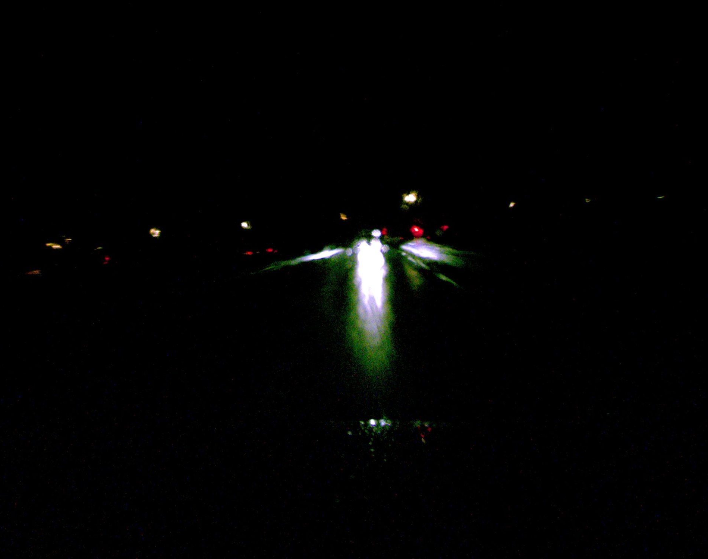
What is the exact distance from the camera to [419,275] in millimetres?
15473

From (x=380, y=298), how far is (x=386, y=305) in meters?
0.97

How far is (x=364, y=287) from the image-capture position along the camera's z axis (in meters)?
12.4

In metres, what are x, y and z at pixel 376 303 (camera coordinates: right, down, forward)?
(0.61, 0.63, 9.38)

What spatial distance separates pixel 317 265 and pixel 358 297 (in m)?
12.6

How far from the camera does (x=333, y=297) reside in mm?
10286

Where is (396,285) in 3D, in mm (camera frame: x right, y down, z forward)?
(1559, 207, 12652)

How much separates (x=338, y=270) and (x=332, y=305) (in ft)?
32.6

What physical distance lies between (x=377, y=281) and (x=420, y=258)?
11017mm

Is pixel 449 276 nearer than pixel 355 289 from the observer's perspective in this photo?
No

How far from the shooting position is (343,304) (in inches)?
364

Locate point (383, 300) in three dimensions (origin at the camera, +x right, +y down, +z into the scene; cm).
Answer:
(83, 58, 973)

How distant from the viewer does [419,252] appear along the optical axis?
2374 centimetres

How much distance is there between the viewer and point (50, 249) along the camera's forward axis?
1994 inches

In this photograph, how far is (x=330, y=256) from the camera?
28652 mm

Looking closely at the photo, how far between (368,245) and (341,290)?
121 ft

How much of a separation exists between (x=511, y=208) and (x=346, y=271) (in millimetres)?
75149

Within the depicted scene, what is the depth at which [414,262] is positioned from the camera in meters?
23.0

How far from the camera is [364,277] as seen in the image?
15251mm
